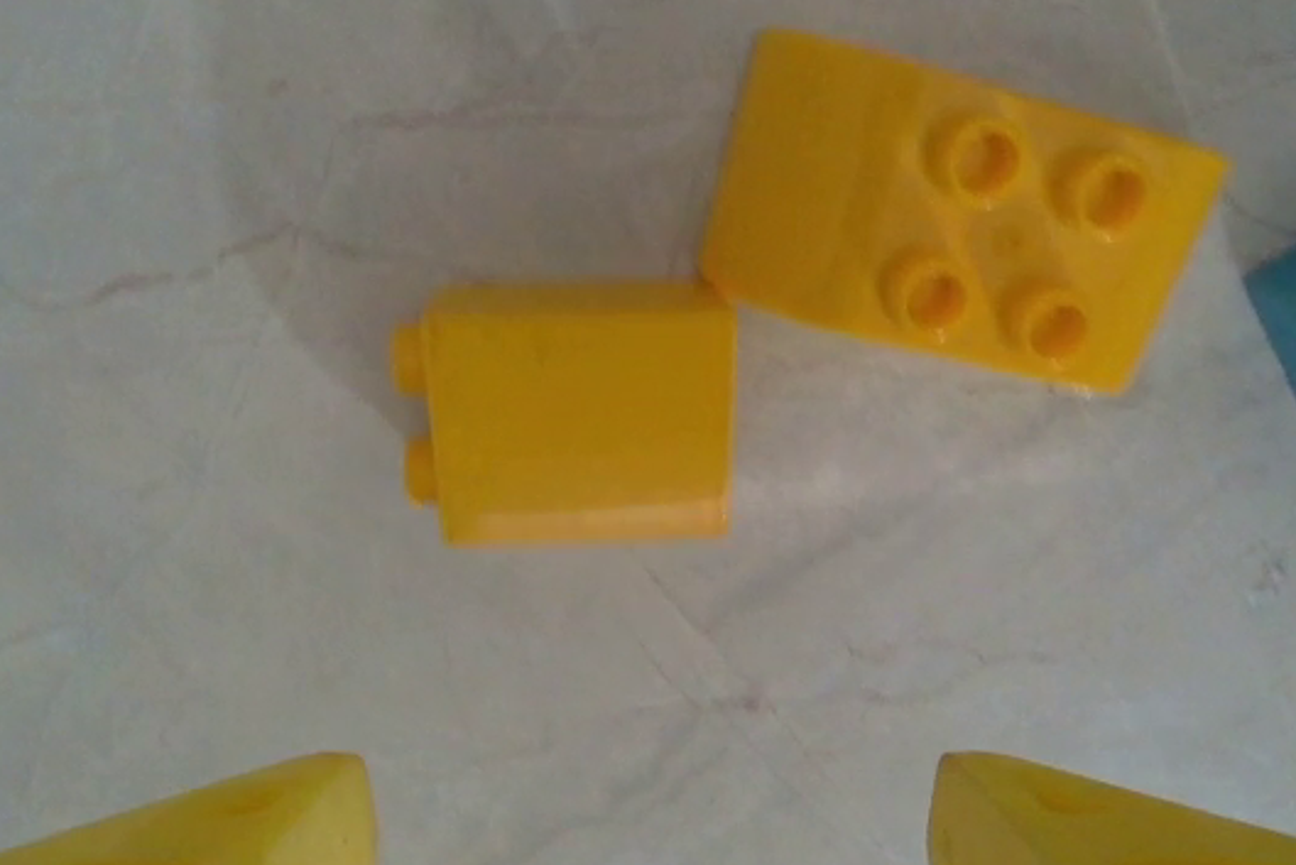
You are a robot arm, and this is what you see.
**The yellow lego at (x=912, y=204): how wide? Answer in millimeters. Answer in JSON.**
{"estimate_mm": 30}

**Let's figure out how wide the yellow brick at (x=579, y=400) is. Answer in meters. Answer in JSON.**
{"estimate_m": 0.038}

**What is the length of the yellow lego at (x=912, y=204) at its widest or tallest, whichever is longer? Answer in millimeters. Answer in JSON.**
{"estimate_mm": 58}

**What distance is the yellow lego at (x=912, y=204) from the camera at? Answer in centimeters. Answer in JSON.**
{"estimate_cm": 11.0}

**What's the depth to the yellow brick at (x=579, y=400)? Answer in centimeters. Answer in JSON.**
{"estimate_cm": 12.0}

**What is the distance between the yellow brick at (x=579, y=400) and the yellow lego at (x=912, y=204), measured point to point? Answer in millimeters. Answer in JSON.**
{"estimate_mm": 46}

